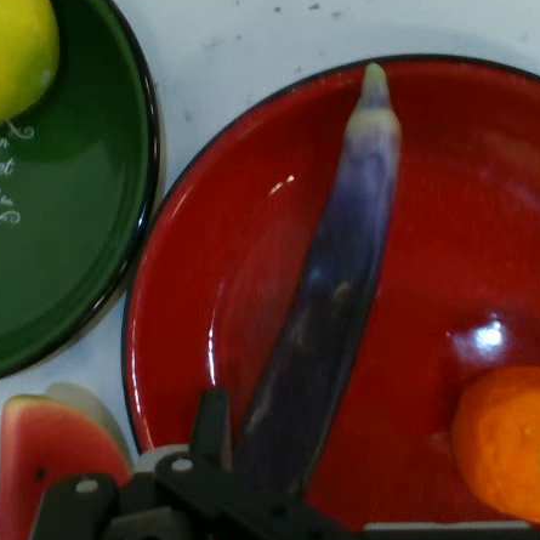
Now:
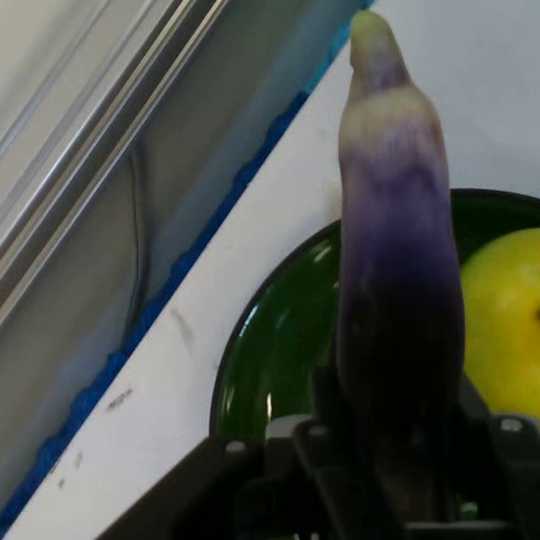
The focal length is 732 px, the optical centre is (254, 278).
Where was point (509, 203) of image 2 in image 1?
out of view
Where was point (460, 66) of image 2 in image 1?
out of view
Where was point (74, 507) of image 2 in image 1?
out of view
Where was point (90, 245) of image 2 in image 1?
out of view
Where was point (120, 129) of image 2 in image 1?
out of view
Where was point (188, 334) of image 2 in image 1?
out of view
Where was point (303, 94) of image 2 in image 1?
out of view
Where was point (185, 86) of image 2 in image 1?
out of view
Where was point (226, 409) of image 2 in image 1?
out of view
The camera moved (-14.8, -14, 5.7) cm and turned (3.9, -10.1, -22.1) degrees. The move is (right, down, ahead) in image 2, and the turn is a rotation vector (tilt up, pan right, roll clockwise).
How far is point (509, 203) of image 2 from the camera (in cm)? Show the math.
Same point in image 1: out of view, so can't triangulate
Depth ≈ 33.5 cm
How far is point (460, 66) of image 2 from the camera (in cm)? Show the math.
Same point in image 1: out of view, so can't triangulate
Depth ≈ 39.8 cm
